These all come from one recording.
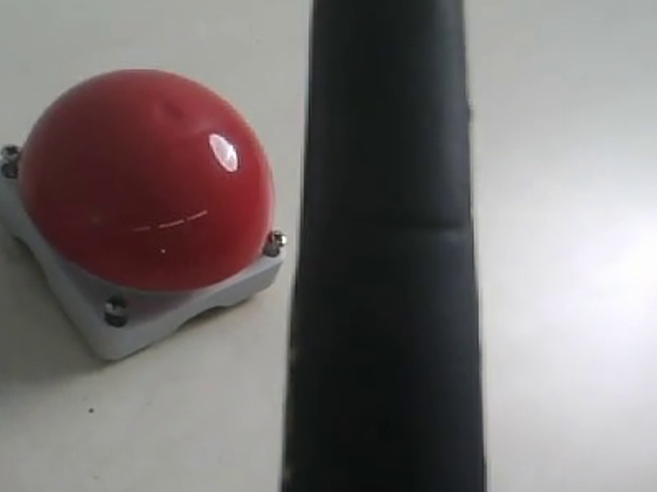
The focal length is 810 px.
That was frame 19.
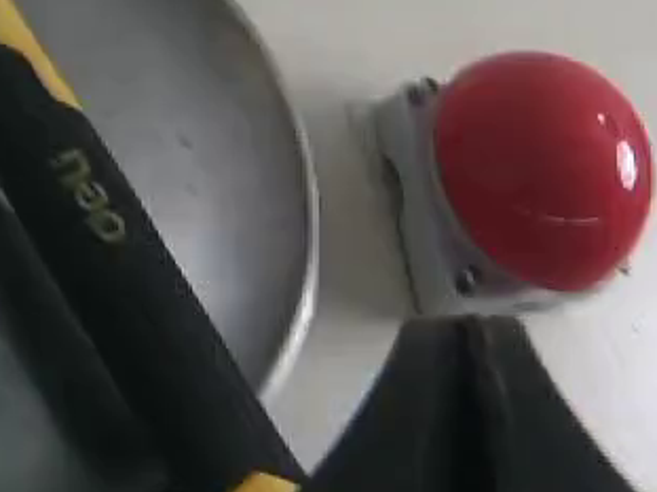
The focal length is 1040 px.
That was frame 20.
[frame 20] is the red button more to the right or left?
right
